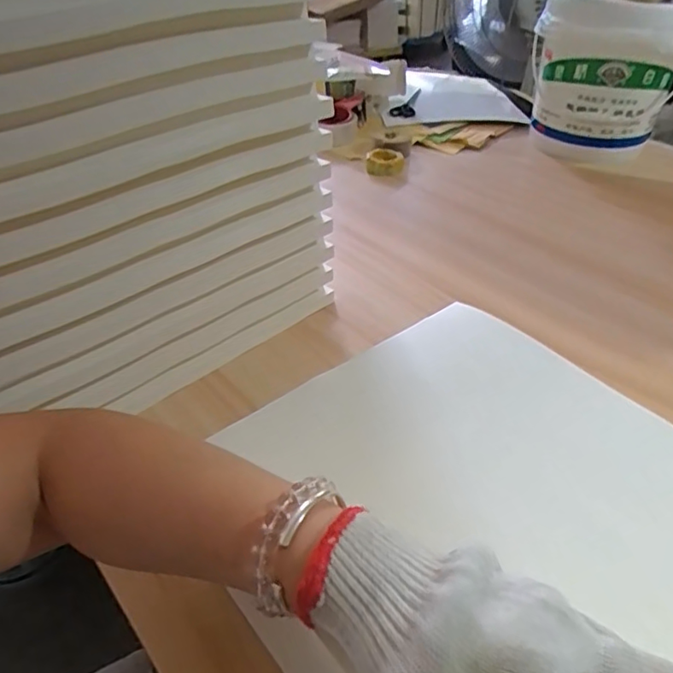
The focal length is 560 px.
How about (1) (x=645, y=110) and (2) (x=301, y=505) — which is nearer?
(2) (x=301, y=505)

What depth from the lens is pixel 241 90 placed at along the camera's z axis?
18.81 inches

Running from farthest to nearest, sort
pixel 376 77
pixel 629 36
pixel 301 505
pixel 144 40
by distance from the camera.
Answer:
1. pixel 376 77
2. pixel 629 36
3. pixel 144 40
4. pixel 301 505

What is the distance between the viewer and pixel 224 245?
0.535 metres

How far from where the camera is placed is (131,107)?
0.417 meters

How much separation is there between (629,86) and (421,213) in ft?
1.348

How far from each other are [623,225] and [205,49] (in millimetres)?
693

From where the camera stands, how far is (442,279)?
74.0cm

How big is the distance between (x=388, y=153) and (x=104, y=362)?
2.105 ft

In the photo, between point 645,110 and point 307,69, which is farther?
point 645,110

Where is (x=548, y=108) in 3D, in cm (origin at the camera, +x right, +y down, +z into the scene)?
(38.1, -40.9, 99.9)

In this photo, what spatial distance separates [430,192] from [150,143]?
1.879 feet

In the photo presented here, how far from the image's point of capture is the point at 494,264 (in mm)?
772

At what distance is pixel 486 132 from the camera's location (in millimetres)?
1090

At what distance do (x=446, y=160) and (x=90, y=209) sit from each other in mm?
752

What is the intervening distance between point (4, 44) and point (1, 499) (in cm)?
27.1

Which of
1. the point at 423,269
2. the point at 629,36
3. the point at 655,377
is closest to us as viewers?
the point at 655,377

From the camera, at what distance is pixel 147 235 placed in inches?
18.45

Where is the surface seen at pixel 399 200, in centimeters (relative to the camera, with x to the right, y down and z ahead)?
(10.3, -22.3, 90.9)

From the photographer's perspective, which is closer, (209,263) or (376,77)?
(209,263)

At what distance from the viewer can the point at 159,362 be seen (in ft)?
1.775

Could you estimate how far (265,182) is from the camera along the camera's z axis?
533 millimetres

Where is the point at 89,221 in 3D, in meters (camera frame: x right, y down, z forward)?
(-0.189, -0.088, 0.426)
